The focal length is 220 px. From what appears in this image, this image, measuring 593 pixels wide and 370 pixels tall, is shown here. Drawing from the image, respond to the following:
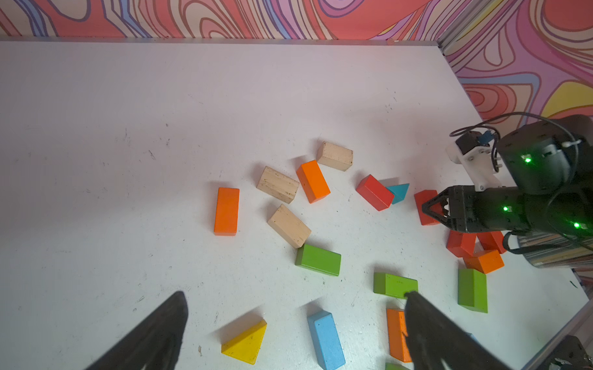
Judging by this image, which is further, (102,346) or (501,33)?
(501,33)

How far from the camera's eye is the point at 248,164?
0.363m

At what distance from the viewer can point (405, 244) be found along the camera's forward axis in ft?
1.323

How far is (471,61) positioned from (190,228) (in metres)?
0.872

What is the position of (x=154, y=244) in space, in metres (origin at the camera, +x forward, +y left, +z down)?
(0.287, 0.188, 0.073)

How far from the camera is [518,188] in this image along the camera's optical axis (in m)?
0.290

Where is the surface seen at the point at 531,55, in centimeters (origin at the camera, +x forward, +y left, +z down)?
(55.1, -59.0, -30.5)

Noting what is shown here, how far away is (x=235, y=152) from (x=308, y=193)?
0.452 feet

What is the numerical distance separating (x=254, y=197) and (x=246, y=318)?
0.158m

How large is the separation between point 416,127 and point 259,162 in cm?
38.6

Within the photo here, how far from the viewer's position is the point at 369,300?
1.148ft

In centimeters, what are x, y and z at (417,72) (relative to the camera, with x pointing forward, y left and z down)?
(59.2, -32.8, -28.6)

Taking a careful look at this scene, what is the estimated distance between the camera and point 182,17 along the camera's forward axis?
1.293ft

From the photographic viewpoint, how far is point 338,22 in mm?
523

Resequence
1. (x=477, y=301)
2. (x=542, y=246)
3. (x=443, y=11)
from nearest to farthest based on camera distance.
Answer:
(x=477, y=301)
(x=542, y=246)
(x=443, y=11)

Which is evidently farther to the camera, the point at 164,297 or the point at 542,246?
the point at 542,246

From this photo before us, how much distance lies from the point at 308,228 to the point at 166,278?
198mm

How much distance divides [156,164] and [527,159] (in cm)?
47.8

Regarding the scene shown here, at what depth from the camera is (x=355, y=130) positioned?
1.502 ft

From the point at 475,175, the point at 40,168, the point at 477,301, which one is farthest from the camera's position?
the point at 477,301

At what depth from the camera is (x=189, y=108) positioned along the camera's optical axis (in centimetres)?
36.4

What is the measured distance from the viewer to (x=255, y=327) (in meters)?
0.285

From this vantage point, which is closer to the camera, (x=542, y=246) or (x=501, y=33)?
(x=542, y=246)
